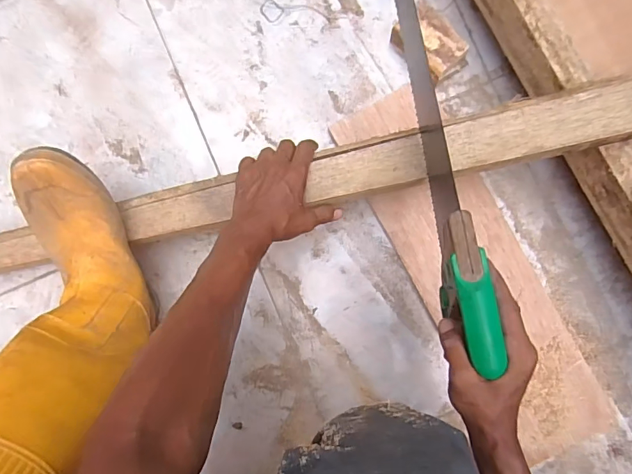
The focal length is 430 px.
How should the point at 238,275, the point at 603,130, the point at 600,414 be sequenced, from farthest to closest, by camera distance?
the point at 600,414
the point at 603,130
the point at 238,275

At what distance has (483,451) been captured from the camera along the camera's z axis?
0.37 m

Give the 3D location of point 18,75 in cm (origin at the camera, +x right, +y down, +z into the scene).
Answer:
(-43.8, -23.4, 66.4)

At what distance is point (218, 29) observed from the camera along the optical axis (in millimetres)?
657

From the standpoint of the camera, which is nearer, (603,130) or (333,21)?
(603,130)

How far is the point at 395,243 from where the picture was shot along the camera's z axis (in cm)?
60.4

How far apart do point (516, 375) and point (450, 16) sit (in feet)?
1.67

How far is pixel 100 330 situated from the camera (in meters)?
0.44

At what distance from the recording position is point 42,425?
30.5 cm

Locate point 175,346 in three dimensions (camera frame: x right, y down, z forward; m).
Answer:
(-0.104, 0.082, 0.316)

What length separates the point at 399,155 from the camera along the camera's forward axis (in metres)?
0.49

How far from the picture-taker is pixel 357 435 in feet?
0.89

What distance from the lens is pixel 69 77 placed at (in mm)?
662

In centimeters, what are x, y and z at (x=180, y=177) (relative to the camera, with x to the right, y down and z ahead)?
(-19.4, -8.2, 63.3)

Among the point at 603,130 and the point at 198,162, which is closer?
the point at 603,130

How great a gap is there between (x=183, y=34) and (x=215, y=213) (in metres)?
0.30

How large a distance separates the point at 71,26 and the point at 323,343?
0.59 meters

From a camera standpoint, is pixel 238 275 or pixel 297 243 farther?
pixel 297 243

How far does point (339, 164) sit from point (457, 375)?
261 millimetres

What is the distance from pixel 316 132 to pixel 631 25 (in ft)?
1.37

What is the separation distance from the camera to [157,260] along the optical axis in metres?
0.62

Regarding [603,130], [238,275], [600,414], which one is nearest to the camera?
[238,275]

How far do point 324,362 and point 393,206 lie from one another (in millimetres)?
238
